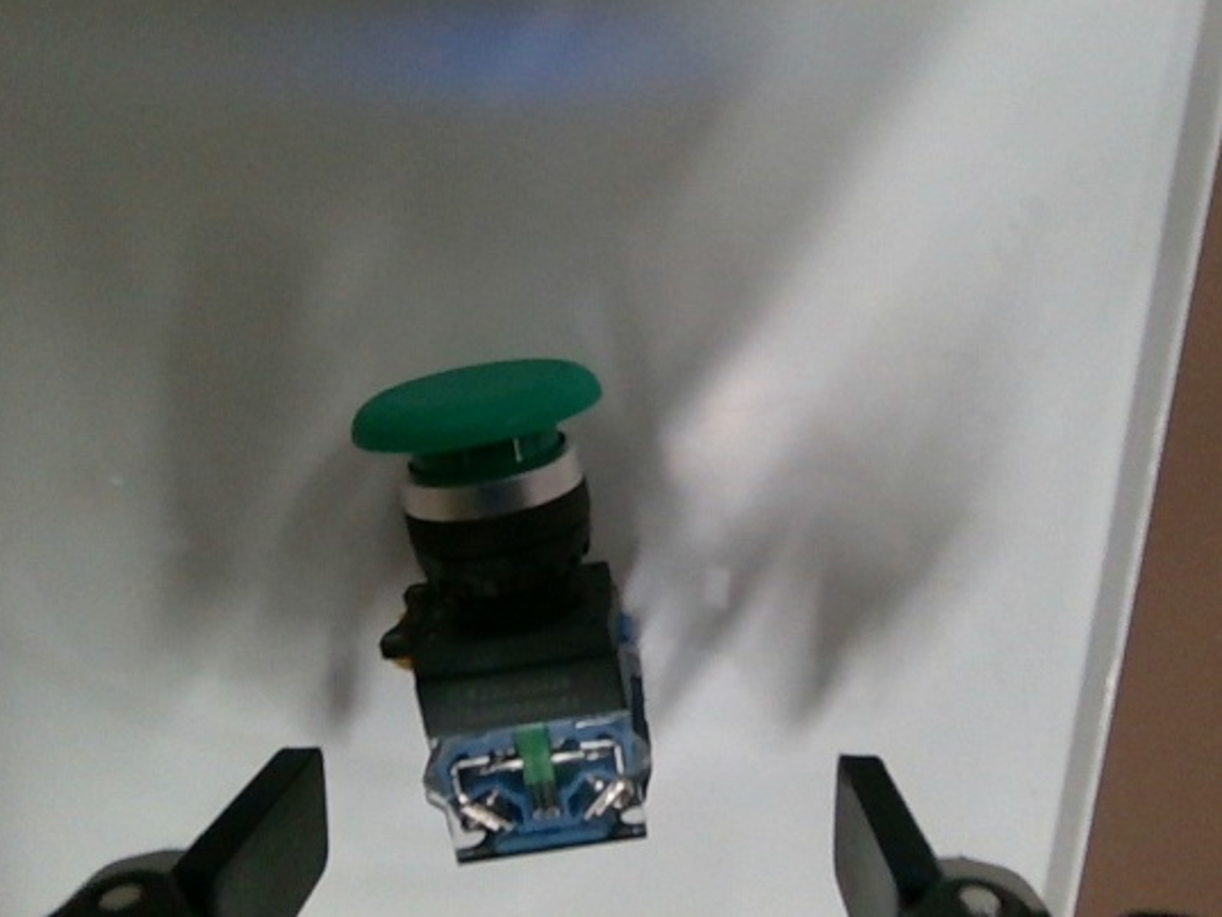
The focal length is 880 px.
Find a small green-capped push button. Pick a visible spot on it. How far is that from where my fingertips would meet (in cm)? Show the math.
Where the fingertips would meet: pixel (589, 776), depth ≈ 16.4 cm
Small green-capped push button: pixel (467, 424), depth ≈ 12.9 cm
Ahead = object depth - fingertip depth = 12.9 - 16.4 = -3.5 cm
Right of the fingertips ≈ -1.5 cm
Down from the fingertips ≈ -6.4 cm
Straight-line distance = √(ahead² + right² + down²) = √((-3.5)² + (-1.5)² + (-6.4)²) = 7.4 cm
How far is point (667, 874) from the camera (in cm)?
18.4
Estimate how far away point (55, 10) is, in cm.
14.2
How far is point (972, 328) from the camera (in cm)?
16.3
